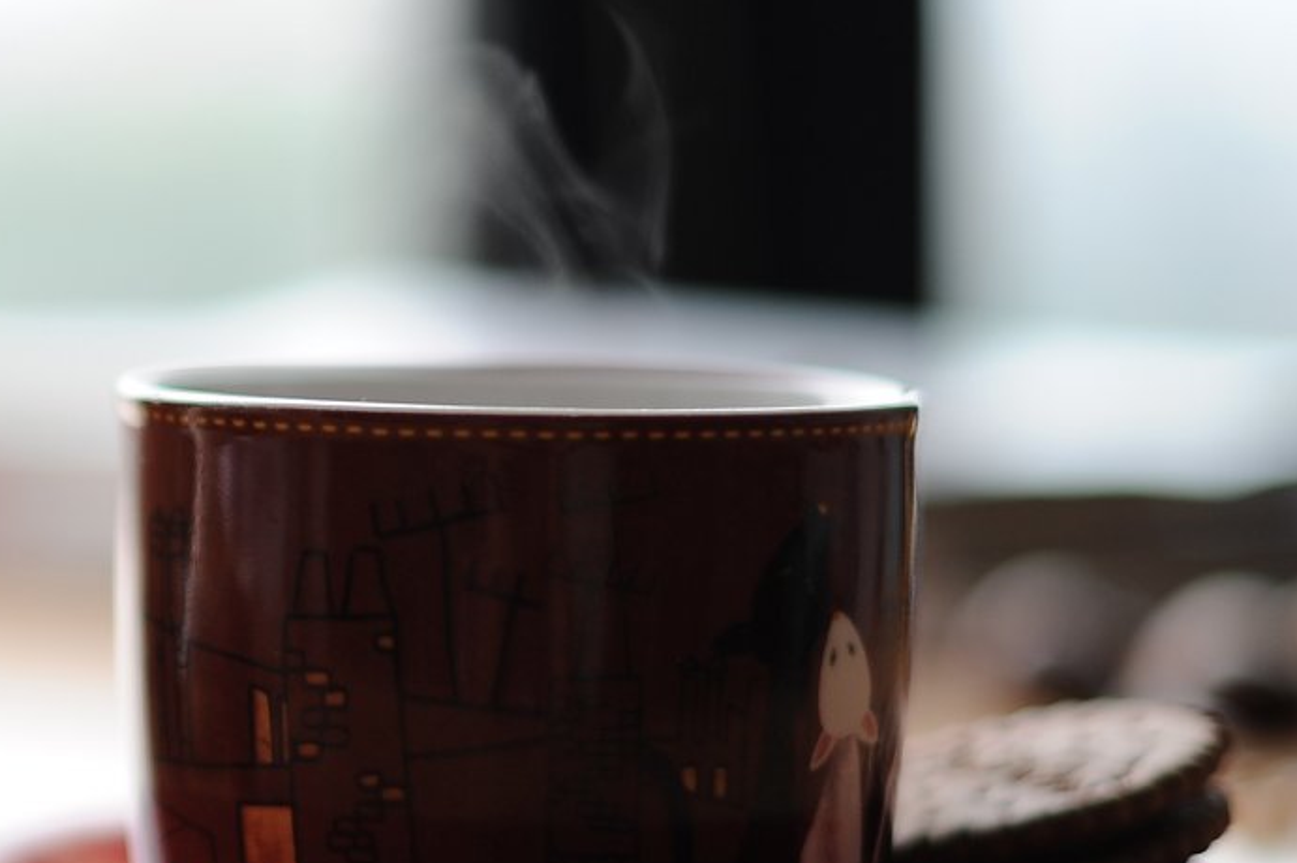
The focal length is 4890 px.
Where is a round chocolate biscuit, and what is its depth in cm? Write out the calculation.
Position in the image: (1050, 785)
Opposite edges: (896, 820), (1226, 741)
Span in pixels = √((1226 - 896)² + (820 - 741)²) = 339 px
Real span ≈ 3.9 cm
Distance = focal length · real span / span in pixels = 4890 · 3.9 / 339 = 56.3 cm
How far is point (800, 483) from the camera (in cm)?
50.3
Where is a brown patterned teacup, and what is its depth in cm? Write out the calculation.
Position in the image: (517, 670)
Opposite edges: (136, 676), (900, 670)
Span in pixels = √((900 - 136)² + (676 - 670)²) = 764 px
Real span ≈ 7.9 cm
Distance = focal length · real span / span in pixels = 4890 · 7.9 / 764 = 50.6 cm
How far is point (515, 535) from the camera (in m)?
0.500
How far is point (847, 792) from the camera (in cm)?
51.0
